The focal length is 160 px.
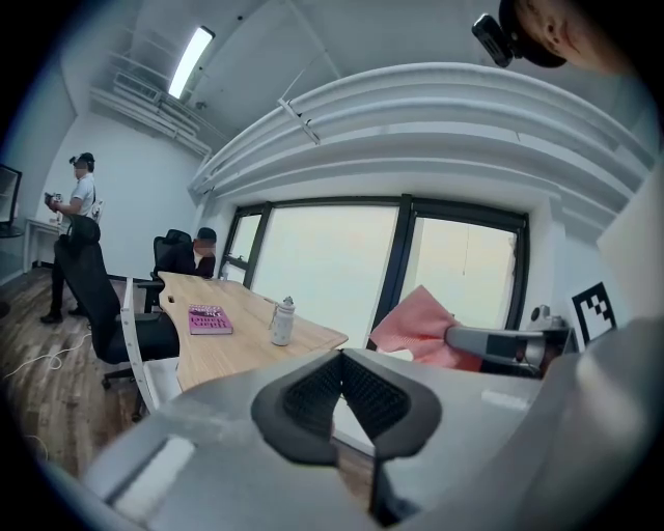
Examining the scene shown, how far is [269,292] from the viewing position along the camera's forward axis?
5.541 ft

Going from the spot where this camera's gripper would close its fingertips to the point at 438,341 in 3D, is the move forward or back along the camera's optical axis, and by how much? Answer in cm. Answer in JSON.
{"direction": "forward", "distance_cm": 4.7}

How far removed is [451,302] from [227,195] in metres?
3.065

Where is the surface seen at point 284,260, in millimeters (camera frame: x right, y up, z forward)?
(-549, 83, 1644)

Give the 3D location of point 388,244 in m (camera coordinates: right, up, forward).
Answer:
(0.408, 0.187, 1.160)

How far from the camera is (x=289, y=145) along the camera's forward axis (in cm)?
104.3

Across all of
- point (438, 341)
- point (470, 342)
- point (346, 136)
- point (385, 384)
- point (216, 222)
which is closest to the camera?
point (385, 384)

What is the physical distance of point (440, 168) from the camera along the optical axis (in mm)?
722

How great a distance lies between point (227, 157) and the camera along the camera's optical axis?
126.3 cm

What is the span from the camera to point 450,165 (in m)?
0.692

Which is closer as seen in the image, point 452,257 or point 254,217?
point 452,257

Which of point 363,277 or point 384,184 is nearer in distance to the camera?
point 384,184

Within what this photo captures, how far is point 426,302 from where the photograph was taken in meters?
0.173

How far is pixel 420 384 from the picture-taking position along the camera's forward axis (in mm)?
56

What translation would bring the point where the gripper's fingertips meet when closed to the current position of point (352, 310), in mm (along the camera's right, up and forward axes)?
(125, -283, 1105)

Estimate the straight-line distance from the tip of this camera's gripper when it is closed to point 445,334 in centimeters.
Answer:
13.4

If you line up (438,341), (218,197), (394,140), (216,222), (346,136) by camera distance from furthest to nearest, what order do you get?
(218,197) → (216,222) → (346,136) → (394,140) → (438,341)

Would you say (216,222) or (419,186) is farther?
(216,222)

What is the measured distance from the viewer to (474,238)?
2.809ft

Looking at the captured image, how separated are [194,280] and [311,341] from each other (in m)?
1.107

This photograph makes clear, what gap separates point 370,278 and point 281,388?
1.166m

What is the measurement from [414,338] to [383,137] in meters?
1.177

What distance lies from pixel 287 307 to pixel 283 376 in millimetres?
545

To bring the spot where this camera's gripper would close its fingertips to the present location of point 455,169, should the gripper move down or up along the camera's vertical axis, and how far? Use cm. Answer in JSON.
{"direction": "up", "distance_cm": 62.4}

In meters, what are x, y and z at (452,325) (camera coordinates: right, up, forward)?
(0.140, -0.068, 0.155)

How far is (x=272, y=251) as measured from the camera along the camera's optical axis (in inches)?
69.58

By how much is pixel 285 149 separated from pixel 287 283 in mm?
1255
